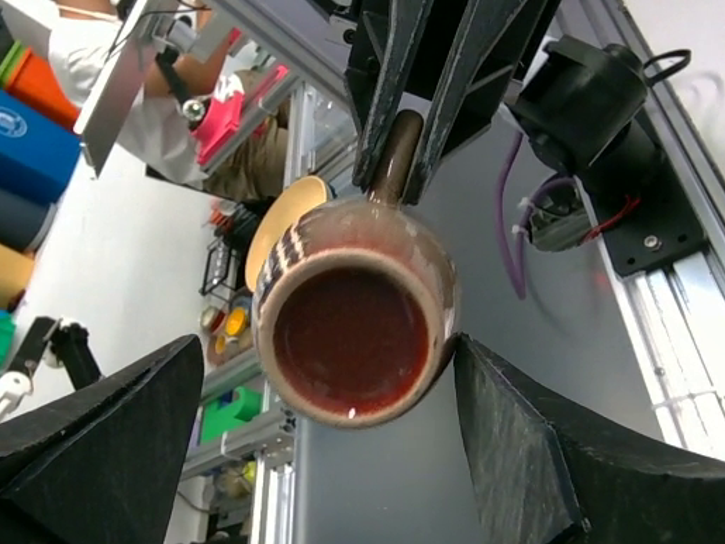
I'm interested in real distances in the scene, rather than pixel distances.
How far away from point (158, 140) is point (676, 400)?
1.43m

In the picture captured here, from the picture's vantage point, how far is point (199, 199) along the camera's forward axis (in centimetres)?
282.2

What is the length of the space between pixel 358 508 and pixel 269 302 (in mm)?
516

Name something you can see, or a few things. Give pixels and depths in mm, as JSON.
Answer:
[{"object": "metal rail", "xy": [715, 326], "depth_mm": 398}]

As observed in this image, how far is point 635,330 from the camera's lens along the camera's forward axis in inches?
17.28

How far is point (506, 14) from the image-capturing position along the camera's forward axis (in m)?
0.16

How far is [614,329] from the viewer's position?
45.2 centimetres

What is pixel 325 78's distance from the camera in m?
0.71

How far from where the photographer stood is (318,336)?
0.12 meters

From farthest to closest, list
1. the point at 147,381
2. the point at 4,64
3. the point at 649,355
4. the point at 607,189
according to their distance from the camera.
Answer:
1. the point at 4,64
2. the point at 607,189
3. the point at 649,355
4. the point at 147,381

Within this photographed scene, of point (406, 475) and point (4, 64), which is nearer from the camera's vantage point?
point (406, 475)

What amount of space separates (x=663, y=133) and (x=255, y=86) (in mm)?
1037

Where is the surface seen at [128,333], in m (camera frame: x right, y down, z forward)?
(-0.987, 0.259, 2.298)

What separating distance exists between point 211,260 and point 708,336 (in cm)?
246.3

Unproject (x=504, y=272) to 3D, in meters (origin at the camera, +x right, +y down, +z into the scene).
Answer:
(0.143, 0.001, 0.560)

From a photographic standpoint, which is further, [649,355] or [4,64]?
[4,64]

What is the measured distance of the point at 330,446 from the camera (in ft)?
2.12

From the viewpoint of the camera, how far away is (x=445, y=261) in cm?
13.2
